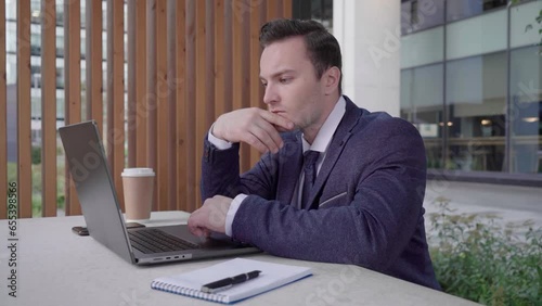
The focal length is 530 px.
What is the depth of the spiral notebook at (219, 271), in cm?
86.2
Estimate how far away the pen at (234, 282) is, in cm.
81.2
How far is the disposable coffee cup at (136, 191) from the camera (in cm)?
167.1
